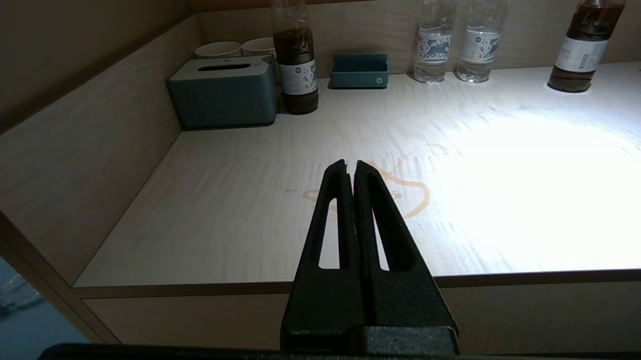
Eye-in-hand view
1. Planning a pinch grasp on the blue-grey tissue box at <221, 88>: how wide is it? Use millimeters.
167 mm
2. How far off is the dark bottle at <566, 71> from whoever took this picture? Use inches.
23.1 in
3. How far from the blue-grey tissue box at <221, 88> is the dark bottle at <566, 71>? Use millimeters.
606 mm
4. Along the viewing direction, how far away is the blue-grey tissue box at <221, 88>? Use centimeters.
51.7 cm
